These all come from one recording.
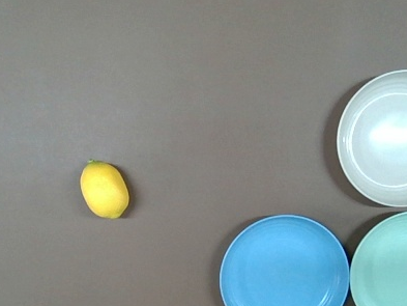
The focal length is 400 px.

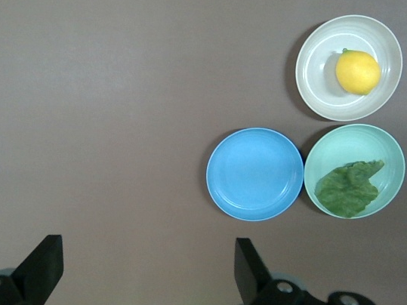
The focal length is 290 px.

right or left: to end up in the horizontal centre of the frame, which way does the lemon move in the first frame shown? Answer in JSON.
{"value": "right"}

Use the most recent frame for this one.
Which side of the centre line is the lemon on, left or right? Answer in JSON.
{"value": "right"}

